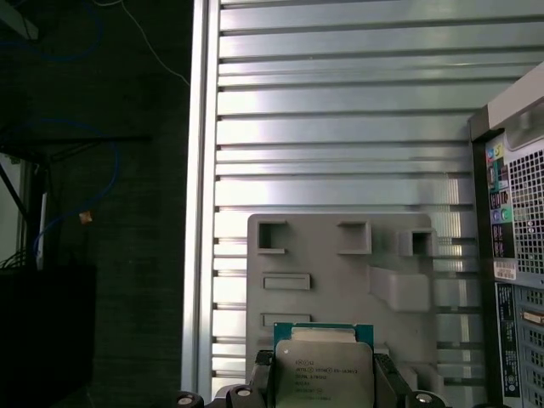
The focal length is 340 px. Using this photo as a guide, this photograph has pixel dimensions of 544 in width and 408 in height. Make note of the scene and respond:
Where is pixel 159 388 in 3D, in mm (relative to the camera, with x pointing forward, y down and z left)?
(1280, 690, 431)

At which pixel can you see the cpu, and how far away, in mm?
(324, 370), 140 mm

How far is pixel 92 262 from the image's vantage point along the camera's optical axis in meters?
1.33

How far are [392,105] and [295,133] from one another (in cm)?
12.8

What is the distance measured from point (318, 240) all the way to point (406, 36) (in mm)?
290

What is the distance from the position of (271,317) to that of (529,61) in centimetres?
45.2

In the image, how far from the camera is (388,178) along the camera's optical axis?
41.8cm

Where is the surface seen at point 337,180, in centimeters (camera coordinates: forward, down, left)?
(42.4, -3.6, -8.3)

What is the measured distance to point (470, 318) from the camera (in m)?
0.39

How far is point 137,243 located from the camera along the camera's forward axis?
1.33 meters

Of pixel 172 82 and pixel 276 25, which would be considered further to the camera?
pixel 172 82

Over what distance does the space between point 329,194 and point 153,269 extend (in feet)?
3.52

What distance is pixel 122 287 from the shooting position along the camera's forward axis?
1316 millimetres

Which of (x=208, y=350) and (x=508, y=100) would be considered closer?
(x=508, y=100)

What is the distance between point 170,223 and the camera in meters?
1.33

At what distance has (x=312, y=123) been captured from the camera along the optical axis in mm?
434

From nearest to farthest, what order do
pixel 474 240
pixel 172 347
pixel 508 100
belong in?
pixel 508 100
pixel 474 240
pixel 172 347

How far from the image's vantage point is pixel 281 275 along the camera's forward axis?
1.311 ft
